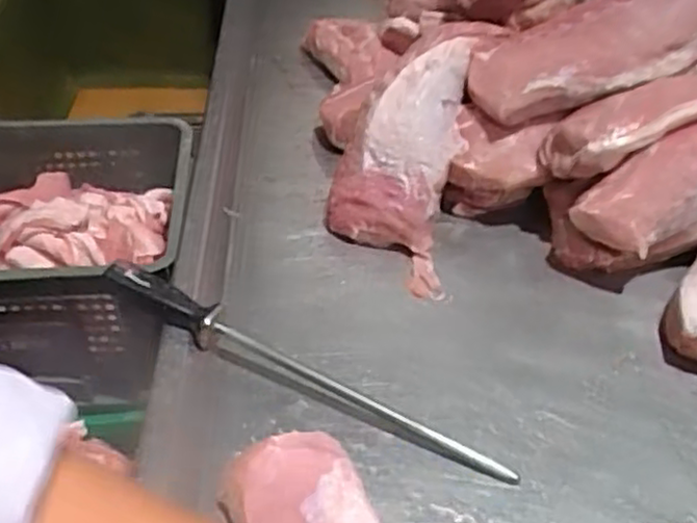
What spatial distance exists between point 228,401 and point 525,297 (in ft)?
1.17

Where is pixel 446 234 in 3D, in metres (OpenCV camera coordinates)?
(0.121, -0.033, 0.924)

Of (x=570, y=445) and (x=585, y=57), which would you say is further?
(x=585, y=57)

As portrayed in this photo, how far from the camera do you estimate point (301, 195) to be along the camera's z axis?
962 millimetres

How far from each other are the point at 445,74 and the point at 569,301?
0.32m

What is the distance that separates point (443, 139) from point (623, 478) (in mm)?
450

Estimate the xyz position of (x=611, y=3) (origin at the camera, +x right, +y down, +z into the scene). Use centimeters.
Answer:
(35.8, -35.2, 102.1)

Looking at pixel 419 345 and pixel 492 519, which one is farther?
pixel 419 345

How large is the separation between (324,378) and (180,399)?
13.1 cm

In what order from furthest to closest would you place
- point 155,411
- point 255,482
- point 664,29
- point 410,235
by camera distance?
1. point 664,29
2. point 410,235
3. point 155,411
4. point 255,482

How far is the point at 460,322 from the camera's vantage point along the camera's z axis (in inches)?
31.55

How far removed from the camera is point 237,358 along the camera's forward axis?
703mm

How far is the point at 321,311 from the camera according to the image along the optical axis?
78.1 centimetres

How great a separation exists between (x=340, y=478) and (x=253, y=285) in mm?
293

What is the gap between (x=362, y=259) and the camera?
0.86 m

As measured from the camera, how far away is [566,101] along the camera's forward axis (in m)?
0.92

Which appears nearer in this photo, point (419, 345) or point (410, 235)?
point (419, 345)

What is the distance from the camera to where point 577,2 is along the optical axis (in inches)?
42.41

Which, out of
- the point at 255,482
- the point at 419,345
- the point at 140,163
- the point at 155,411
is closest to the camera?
the point at 255,482

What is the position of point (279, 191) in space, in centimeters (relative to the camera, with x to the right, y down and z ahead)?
(-9.0, -9.1, 97.5)

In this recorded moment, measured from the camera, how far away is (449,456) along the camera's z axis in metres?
0.65

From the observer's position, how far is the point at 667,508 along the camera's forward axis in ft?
2.04

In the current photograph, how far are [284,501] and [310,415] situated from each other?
13.3cm
